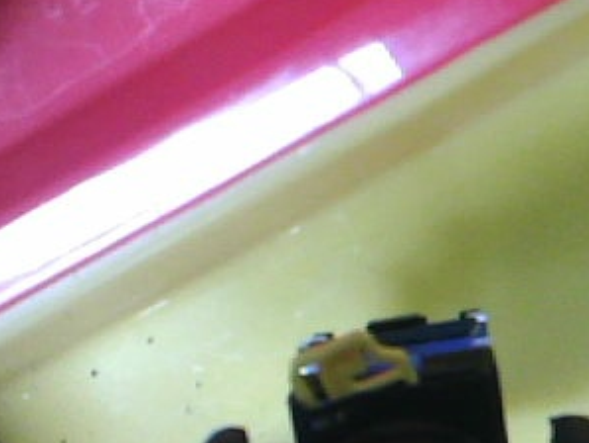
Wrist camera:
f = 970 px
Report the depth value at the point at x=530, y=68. 0.167 m.
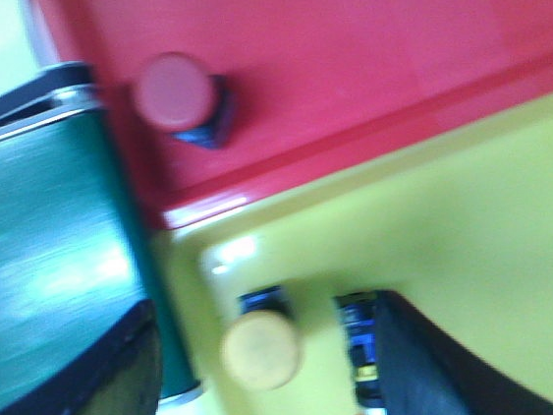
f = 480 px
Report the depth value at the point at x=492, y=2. 0.297 m.
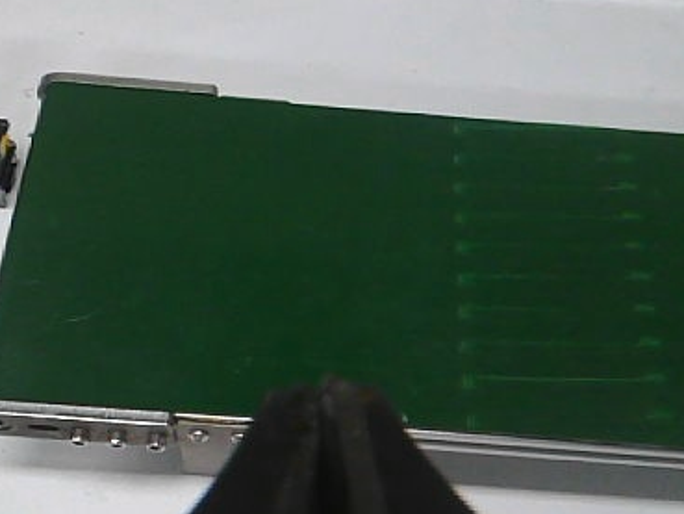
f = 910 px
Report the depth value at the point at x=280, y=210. 0.389 m.
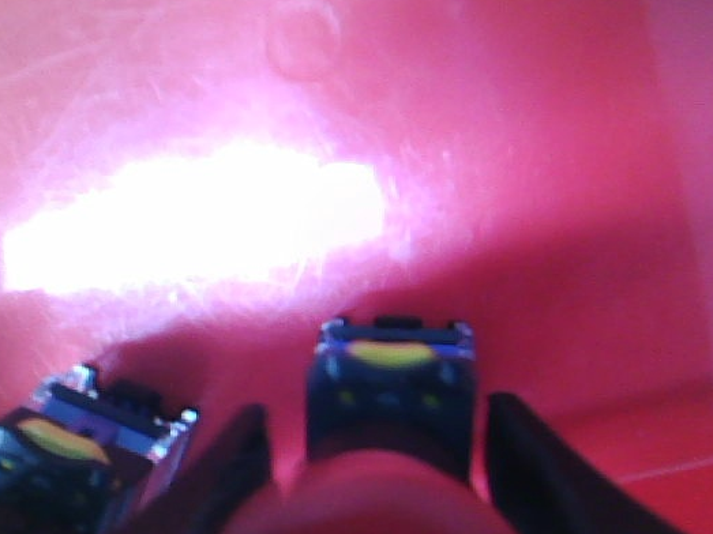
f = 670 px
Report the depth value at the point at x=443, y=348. 0.114 m.
